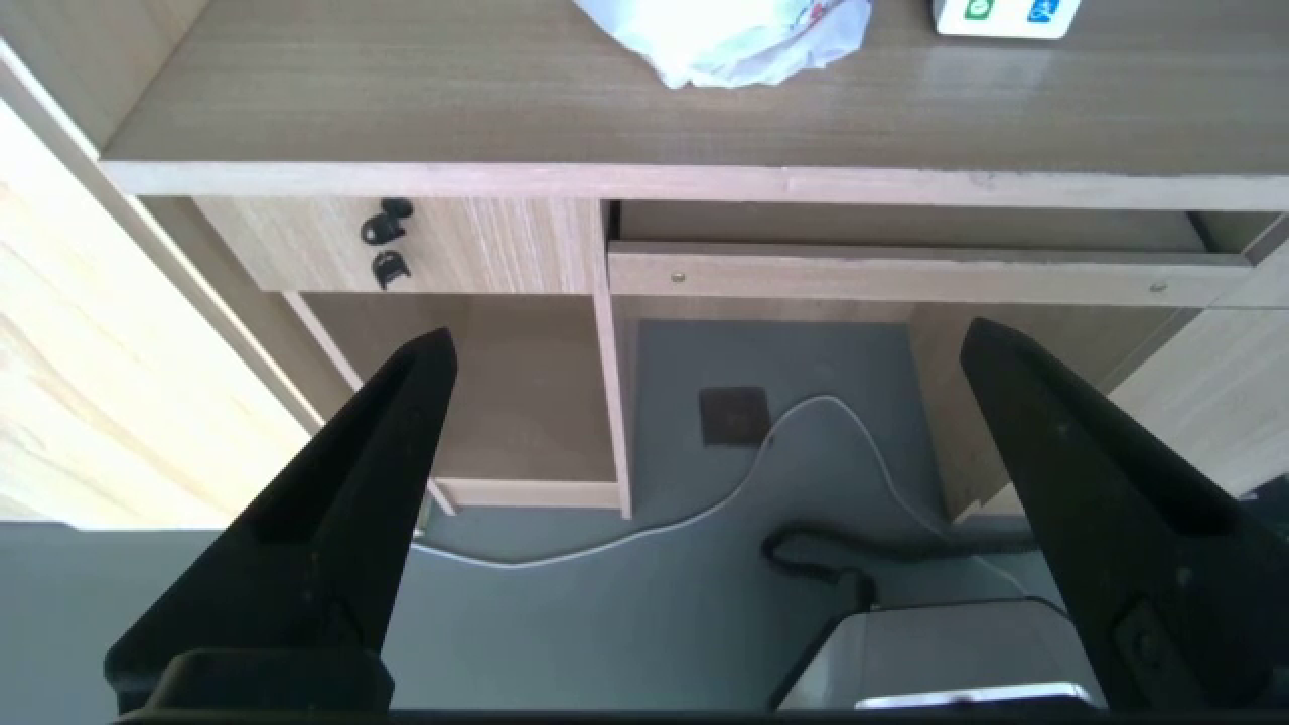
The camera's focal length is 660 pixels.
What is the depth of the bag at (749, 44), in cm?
44.2
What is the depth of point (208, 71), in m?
0.446
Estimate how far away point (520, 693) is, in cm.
83.2
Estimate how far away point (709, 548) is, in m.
0.919
